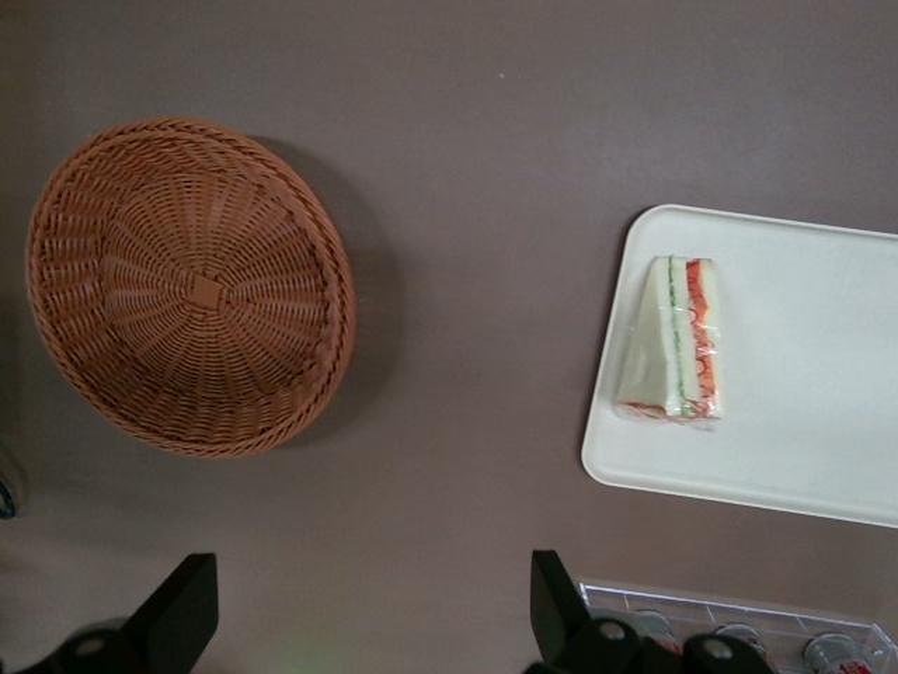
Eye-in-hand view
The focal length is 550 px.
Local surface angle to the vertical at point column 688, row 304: 43°
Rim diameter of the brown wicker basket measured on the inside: 0.27 m
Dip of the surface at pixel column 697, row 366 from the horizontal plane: 40°
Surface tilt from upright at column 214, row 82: 90°
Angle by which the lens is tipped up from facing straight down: 15°
